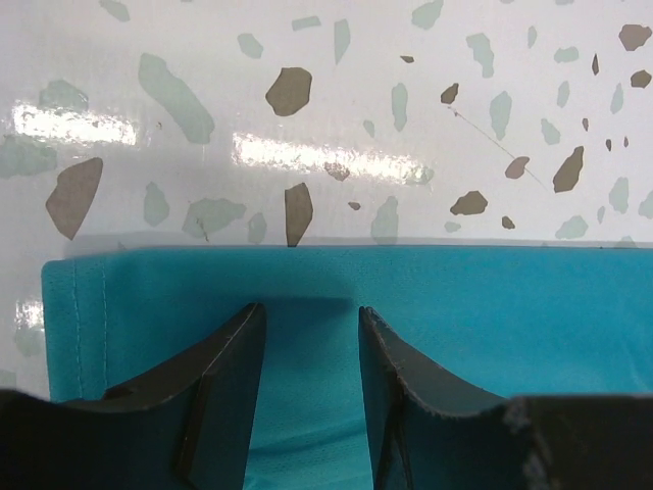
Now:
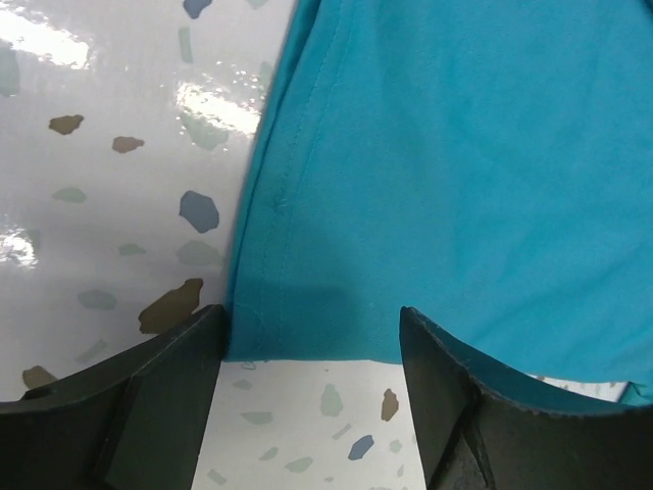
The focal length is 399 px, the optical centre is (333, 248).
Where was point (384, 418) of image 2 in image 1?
out of view
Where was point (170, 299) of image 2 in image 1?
moved
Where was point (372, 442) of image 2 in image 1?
out of view
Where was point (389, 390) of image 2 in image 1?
out of view
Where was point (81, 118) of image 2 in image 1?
out of view
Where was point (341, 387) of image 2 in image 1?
out of view
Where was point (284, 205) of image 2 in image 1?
out of view
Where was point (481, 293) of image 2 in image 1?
out of view
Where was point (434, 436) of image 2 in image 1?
on the gripper
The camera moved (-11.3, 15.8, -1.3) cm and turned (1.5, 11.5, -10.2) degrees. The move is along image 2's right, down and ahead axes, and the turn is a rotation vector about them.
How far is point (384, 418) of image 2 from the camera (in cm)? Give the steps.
In image 1: out of view, so can't triangulate
Depth by eye ≈ 20.6 cm
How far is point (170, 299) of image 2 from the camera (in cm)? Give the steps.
In image 1: it moved, so can't triangulate
Depth by eye ≈ 14.1 cm
